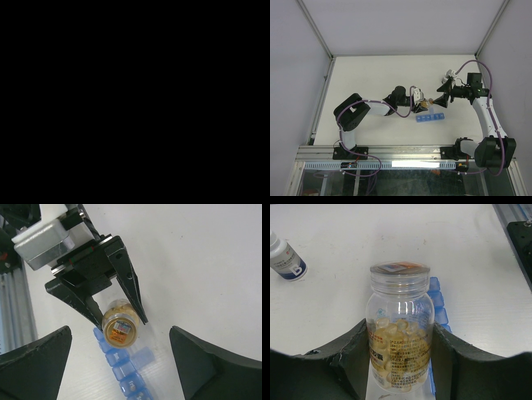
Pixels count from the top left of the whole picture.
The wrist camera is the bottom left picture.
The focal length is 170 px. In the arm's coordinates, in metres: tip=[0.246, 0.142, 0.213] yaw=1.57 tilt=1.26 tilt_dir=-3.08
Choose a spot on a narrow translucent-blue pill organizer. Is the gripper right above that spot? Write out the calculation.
Narrow translucent-blue pill organizer: pixel (122, 371)
Where the gripper would land: (129, 340)
Error right in the picture ≈ -0.034 m
Error up in the picture ≈ -0.030 m
Picture right, in the arm's axes = (cos(yaw), sin(yaw)) = (cos(1.57), sin(1.57)) = (0.001, 1.000)
Picture up, in the arm's axes = (-sin(yaw), cos(yaw)) = (-1.000, 0.001)
Move = error right × picture right + error up × picture up = -0.034 × (0.001, 1.000) + (-0.030) × (-1.000, 0.001) = (0.030, -0.034) m
New position = tip + move = (0.246, 0.142) + (0.030, -0.034) = (0.276, 0.108) m
Length of the move = √(0.030² + (-0.034)²) = 0.045 m
Lined up (within 0.02 m)? 0.045 ≥ 0.02, so no
